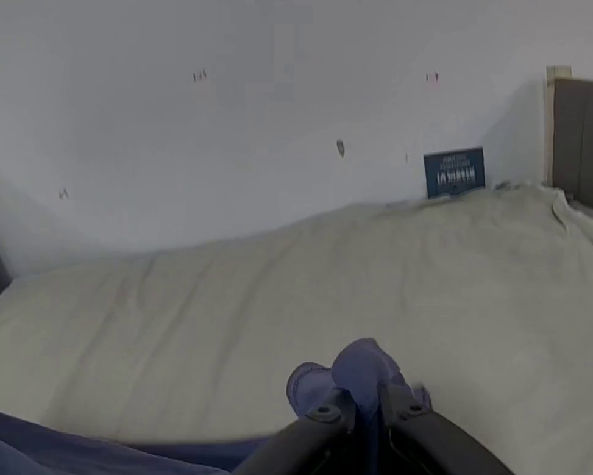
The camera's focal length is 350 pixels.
I want to know how far the spot at (560, 214) is from the camera. Give it in cm. Just the number.
=> 56.4
Need depth of the spot at (88, 181) from the camera. Give it in cm. Just the number.
=> 105.0
Which one is more distant from the lens: the spot at (191, 107) or the spot at (415, 265)?
=> spot at (191, 107)
Depth estimate for the spot at (117, 21), please. Give it in cm. Just the number.
=> 81.6
Let me know the depth of the spot at (445, 95). Give it in cm. Just the number.
=> 80.6
Camera-to-spot at (410, 330) range in cm? Just the number.
=> 45.9
Work out how far the spot at (415, 265) is from the spot at (560, 214). Give it in cm. Just the number.
=> 33.5
